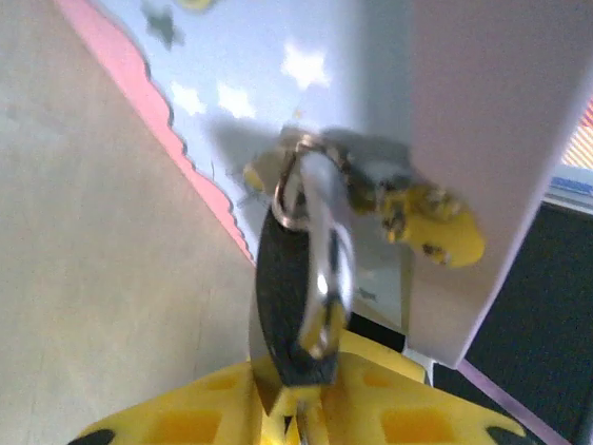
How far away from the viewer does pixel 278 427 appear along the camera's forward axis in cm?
10.2

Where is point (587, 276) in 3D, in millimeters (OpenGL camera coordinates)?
(326, -61, -459)

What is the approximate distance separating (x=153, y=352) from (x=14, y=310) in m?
0.046

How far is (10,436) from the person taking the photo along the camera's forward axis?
0.274 feet

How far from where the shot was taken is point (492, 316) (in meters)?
0.476

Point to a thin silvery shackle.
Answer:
[335, 251]

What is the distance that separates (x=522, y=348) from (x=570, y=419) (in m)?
0.077

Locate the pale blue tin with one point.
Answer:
(243, 74)

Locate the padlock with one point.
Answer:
[283, 291]

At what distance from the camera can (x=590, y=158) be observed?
1.798 ft

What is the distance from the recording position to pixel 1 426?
8.1cm

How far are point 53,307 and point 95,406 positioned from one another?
3.4 cm

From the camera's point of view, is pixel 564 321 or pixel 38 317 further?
pixel 564 321

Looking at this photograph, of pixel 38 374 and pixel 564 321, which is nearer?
pixel 38 374

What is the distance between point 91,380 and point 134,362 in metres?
0.013

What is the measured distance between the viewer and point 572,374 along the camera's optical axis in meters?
0.427

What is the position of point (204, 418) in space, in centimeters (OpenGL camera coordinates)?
(-1.3, -2.8, -5.9)

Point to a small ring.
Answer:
(288, 197)

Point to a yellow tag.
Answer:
(431, 221)

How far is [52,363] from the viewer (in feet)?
0.285

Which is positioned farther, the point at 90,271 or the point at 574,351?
the point at 574,351

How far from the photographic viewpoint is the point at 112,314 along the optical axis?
9.9cm
